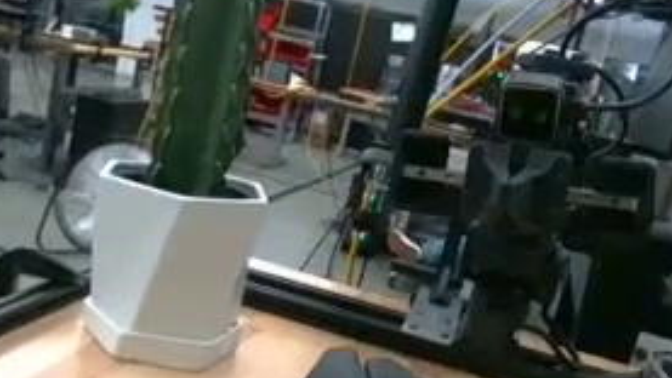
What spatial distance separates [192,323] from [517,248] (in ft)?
0.995

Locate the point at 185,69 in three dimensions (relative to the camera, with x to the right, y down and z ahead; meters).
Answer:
(-0.116, -0.091, 0.606)

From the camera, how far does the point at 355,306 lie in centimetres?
81.6

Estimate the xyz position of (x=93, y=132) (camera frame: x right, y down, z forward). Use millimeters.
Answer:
(-1362, -313, 4379)

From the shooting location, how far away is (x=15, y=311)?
612 mm

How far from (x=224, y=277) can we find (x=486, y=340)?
0.274m

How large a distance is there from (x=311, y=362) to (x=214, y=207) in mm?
173

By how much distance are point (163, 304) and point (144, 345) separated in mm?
36

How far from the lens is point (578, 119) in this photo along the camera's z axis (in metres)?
0.637

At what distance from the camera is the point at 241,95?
62.3 centimetres

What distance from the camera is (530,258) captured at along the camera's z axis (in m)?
0.726

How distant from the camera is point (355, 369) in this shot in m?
0.099

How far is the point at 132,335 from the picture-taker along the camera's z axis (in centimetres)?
60.4

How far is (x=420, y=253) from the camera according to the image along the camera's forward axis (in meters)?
0.790

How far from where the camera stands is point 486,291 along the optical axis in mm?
748

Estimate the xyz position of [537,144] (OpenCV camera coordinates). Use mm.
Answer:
(150, -32, 602)
